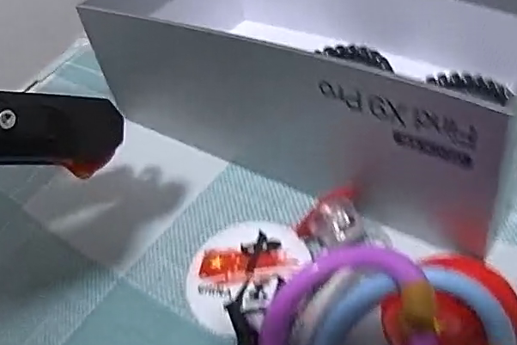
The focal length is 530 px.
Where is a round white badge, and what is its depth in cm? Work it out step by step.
Location: (219, 267)
Opposite edges: (200, 322), (279, 223)
Apparent size = √((279 - 200)² + (322 - 223)²) = 127 px
Actual size ≈ 4.1 cm
Distance = focal length × actual size / apparent size = 530 × 4.1 / 127 = 17.1 cm
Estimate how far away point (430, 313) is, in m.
0.129
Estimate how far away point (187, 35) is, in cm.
16.3
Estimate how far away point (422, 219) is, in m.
0.164
